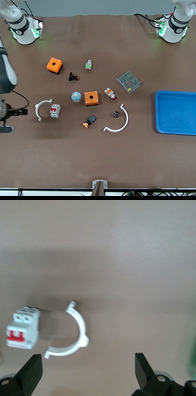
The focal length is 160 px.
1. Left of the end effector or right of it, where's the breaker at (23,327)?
left
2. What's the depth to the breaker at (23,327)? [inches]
11.8 in
